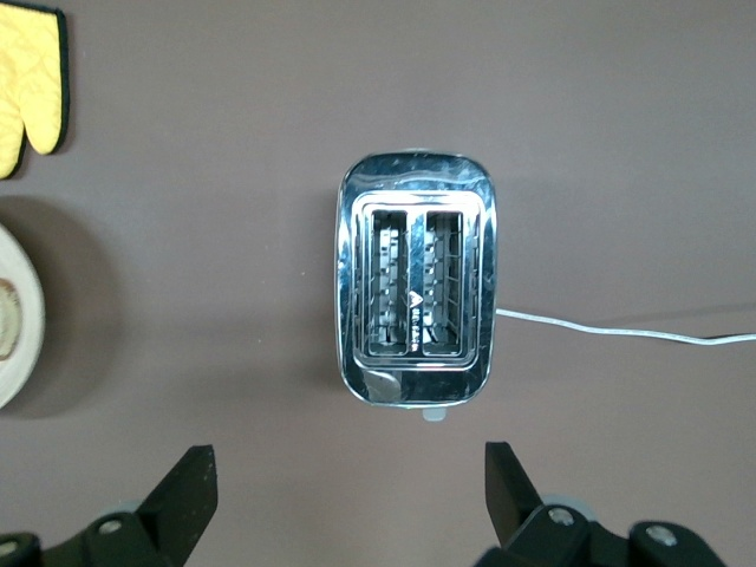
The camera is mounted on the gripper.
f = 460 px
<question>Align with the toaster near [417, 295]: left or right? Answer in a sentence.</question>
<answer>In the photo, the toaster near [417, 295] is found to the right of the gripper.</answer>
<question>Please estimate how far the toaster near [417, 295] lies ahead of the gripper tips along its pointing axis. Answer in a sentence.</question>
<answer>The fingertips would draw even with the toaster near [417, 295] after a forward move of 28 cm.</answer>
